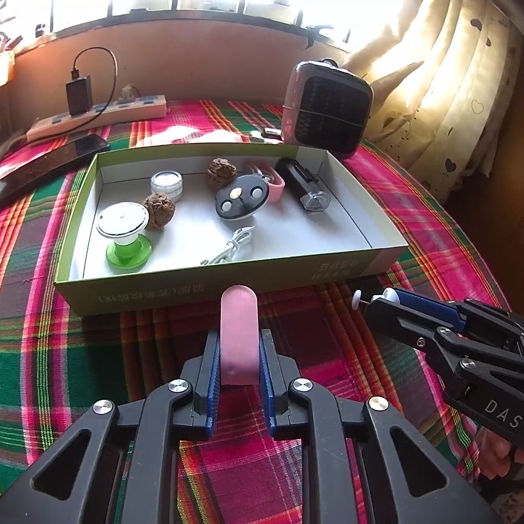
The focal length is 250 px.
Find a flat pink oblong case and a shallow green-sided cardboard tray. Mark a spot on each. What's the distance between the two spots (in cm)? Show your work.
Flat pink oblong case: at (239, 335), depth ≈ 10.9 cm
Shallow green-sided cardboard tray: at (142, 296), depth ≈ 12.9 cm
Gap across the image ≈ 5.5 cm
Depth gap = 12.9 - 10.9 = 2.0 cm
Total distance = √(gap across the image² + depth gap²) = √(5.5² + 2.0²) = 5.9 cm
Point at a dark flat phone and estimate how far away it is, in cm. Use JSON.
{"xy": [49, 169], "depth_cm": 20.3}
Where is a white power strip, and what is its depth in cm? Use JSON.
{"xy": [100, 120], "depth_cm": 30.0}
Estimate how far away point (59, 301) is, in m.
0.134
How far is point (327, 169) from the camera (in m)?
0.246
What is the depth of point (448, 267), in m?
0.219
